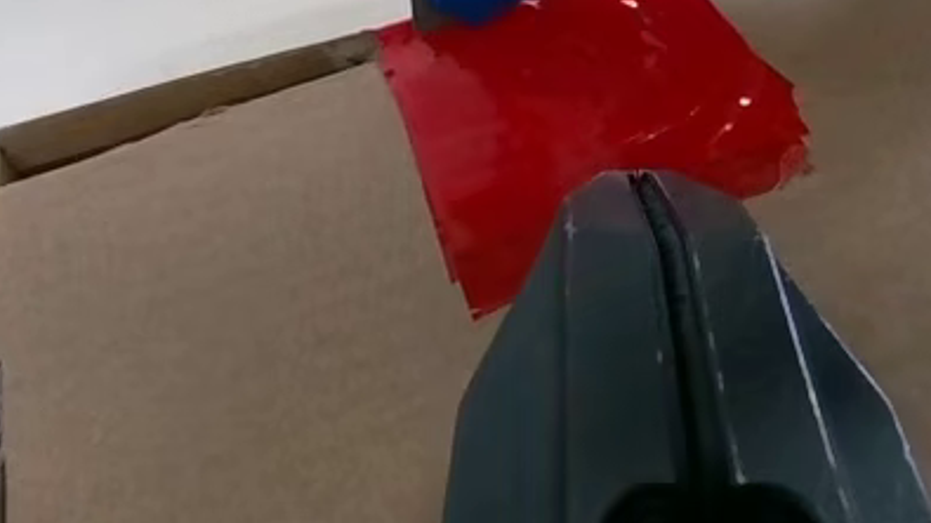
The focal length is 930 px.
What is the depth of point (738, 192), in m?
0.112
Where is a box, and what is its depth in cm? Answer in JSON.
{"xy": [225, 342], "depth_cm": 10.2}
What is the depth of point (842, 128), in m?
0.121
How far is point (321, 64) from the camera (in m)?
0.132
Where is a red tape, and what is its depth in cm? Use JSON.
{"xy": [616, 71], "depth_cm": 12.3}
